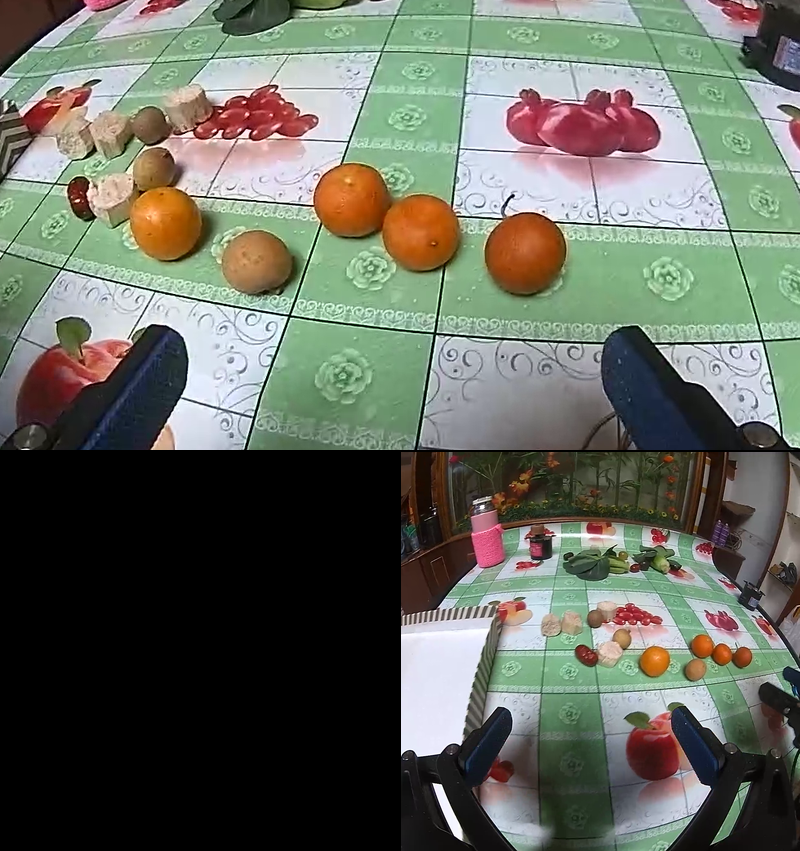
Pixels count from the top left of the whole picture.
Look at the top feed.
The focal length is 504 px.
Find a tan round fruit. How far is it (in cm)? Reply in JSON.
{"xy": [257, 259], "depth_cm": 19.2}
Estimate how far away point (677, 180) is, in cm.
22.7
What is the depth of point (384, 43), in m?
0.348
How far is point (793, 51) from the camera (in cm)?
25.9
